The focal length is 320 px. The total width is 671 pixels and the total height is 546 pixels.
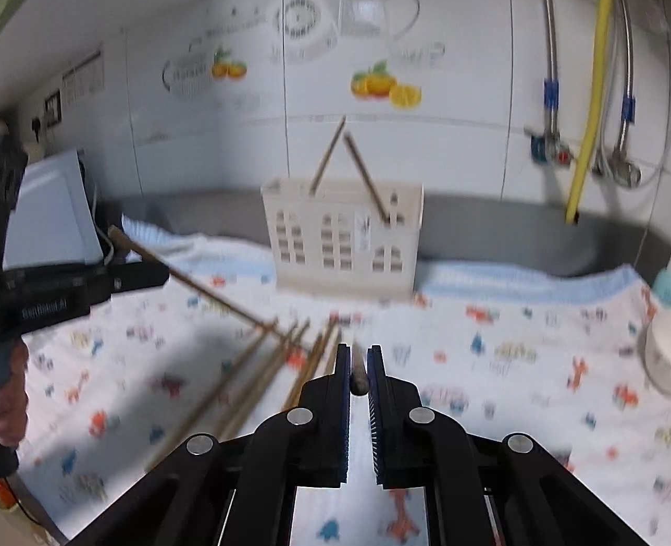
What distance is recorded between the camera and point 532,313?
1.209 ft

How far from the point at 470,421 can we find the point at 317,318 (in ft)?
0.710

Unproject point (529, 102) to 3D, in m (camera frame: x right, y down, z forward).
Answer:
(0.274, -0.246, 0.351)

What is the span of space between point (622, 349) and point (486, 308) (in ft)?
0.676

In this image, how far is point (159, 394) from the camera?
0.933 ft

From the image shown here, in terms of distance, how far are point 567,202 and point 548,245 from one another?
80 millimetres

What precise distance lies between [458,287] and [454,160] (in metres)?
0.185

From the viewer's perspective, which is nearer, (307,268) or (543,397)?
(543,397)

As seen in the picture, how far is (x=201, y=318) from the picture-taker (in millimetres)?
393

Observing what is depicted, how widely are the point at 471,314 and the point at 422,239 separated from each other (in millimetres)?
145

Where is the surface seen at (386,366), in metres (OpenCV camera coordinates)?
(0.052, 0.096, 0.317)

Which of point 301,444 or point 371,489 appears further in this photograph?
point 371,489

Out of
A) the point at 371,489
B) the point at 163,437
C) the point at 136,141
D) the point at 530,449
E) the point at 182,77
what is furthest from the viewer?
the point at 136,141

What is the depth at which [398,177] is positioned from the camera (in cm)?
45.7

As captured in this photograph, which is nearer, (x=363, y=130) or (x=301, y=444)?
(x=301, y=444)

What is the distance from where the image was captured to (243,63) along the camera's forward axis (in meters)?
0.403

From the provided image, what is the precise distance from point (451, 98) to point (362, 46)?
14.6cm

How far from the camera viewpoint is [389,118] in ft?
1.357

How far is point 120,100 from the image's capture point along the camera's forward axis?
18.06 inches

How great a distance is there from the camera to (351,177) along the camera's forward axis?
470 mm

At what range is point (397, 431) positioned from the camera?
76 mm

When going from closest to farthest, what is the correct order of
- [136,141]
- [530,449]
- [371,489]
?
[530,449], [371,489], [136,141]

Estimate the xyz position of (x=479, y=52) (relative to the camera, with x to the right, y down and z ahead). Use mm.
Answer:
(194, -307, 334)
